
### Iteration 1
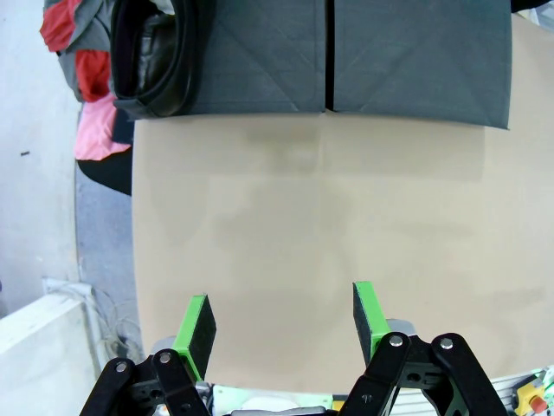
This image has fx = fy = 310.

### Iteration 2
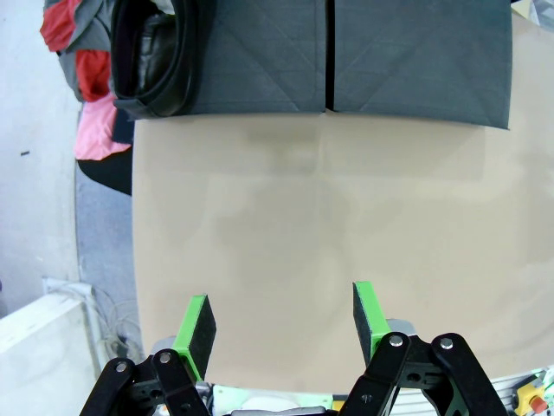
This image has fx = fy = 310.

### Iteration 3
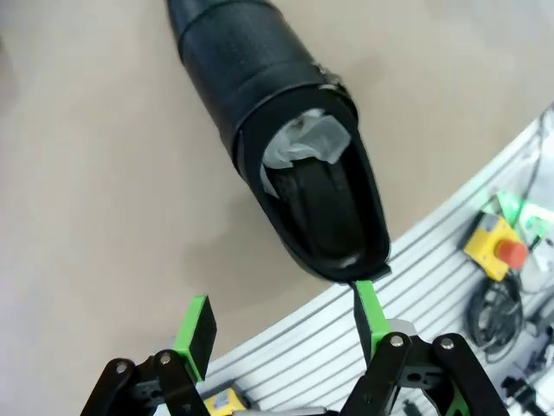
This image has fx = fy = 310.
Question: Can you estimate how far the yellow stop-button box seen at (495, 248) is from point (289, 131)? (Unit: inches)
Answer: 15.2 inches

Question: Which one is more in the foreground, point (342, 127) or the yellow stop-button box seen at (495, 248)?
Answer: point (342, 127)

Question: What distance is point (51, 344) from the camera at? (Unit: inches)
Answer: 10.1 inches

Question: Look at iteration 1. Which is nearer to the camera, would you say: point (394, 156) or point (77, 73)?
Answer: point (394, 156)

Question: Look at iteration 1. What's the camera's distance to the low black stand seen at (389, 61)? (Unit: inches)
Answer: 11.1 inches

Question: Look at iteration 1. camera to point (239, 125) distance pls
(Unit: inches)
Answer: 14.7 inches

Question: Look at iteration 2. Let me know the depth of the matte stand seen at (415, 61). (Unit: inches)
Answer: 11.0 inches

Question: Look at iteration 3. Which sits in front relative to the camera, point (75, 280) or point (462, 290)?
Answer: point (75, 280)

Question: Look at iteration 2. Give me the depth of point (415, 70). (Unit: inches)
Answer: 11.1 inches

